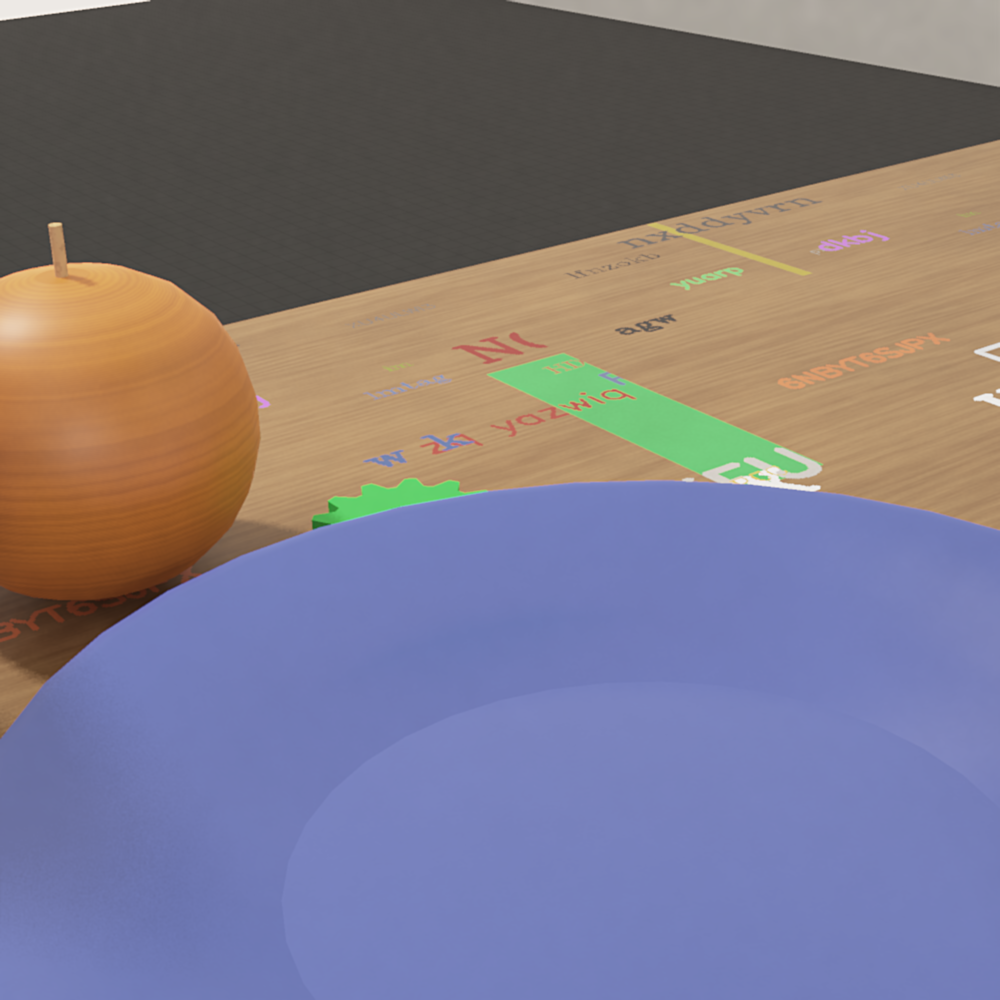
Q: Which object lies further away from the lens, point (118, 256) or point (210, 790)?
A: Point (118, 256)
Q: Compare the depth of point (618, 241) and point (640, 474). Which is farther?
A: Point (618, 241)
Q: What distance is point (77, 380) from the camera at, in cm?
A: 33.3 cm
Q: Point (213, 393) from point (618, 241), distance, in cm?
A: 26.7 cm
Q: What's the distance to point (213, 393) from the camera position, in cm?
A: 34.8 cm
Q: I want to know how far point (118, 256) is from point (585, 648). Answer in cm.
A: 251.7 cm
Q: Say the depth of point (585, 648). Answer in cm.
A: 33.1 cm
